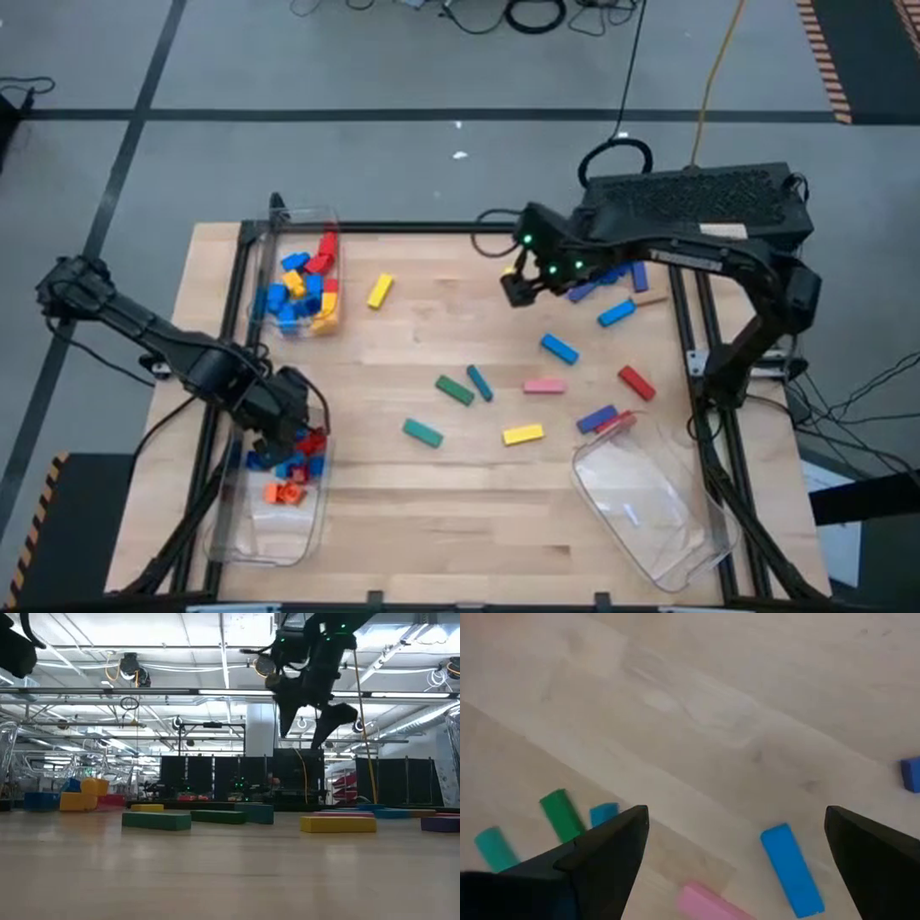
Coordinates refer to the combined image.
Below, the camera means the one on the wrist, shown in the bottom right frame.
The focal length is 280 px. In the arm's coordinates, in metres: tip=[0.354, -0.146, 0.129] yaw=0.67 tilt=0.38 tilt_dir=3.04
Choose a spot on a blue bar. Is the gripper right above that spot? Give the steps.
Blue bar: pixel (791, 870)
Going straight down, the gripper lands at: (767, 775)
Gap right in the image ≈ 0.022 m
Gap up in the image ≈ -0.075 m
Image right, in the arm's axes = (cos(yaw), sin(yaw)) = (cos(0.67), sin(0.67)) = (0.784, 0.621)
Image up, in the arm's axes = (-sin(yaw), cos(yaw)) = (-0.621, 0.784)
Move = gap right × image right + gap up × image up = 0.022 × (0.784, 0.621) + (-0.075) × (-0.621, 0.784) = (0.064, -0.045) m
Target = tip + move = (0.354, -0.146) + (0.064, -0.045) = (0.418, -0.191) m
Distance to move = √(0.064² + (-0.045)²) = 0.078 m
Lined up (within 0.02 m)? 0.078 ≥ 0.02, so no
